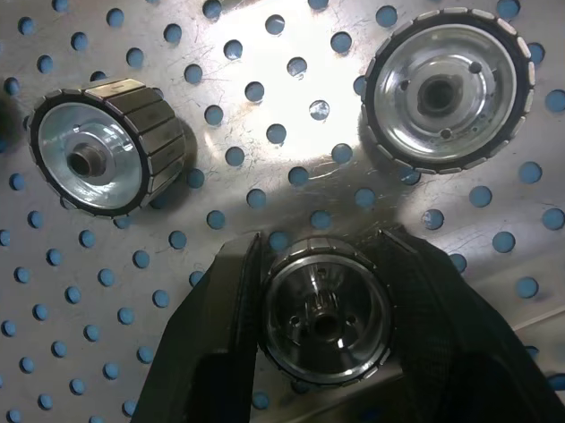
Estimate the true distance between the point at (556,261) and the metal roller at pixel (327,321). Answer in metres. 0.069
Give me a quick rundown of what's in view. A dark gripper is around one round metal part on a perforated metal surface, with two similar parts lying further up at the left and right.
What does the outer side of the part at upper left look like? It's covered in flat, brownish-grey strips with narrow gaps between them.
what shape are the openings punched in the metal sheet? round
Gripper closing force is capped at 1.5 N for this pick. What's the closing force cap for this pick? 1.5 N
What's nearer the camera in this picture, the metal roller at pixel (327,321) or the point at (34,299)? metal roller at pixel (327,321)
